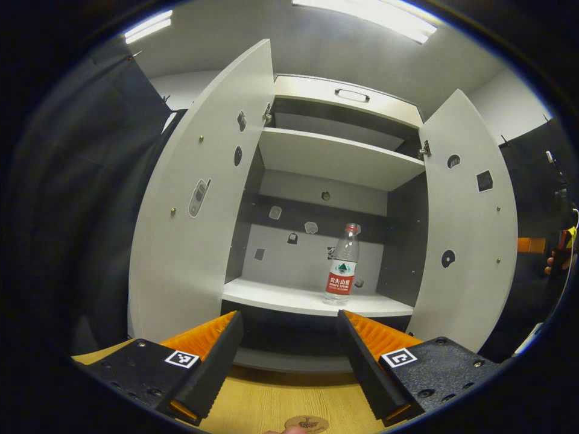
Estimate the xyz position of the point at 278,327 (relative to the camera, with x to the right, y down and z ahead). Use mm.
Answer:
(-39, 436, 573)

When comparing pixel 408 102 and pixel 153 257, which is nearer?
pixel 153 257

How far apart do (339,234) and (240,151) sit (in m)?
0.46

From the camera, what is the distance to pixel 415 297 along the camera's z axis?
367mm

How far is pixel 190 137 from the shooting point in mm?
162

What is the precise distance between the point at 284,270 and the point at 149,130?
3.505ft

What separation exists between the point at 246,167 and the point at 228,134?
130 mm

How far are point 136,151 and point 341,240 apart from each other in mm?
1028

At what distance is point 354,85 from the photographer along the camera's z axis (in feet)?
1.54

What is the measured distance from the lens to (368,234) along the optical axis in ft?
2.11

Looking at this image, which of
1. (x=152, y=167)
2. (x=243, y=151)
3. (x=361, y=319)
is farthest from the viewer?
(x=152, y=167)

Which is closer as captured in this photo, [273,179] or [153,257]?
[153,257]

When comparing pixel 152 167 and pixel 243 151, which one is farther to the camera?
pixel 152 167

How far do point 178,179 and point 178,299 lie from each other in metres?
0.16

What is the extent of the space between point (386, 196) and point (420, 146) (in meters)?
0.27

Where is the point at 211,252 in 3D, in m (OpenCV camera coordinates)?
(-0.122, 0.064, 0.282)

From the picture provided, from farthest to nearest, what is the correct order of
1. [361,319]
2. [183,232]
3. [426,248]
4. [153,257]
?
[426,248] → [183,232] → [153,257] → [361,319]

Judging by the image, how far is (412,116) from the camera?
1.446 feet

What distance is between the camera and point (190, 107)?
153 mm

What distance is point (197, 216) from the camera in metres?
0.22

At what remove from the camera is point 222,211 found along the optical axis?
0.977 ft

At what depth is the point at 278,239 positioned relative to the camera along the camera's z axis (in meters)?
0.64

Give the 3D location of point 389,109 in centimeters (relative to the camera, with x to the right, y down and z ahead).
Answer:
(30.4, -37.5, 44.5)
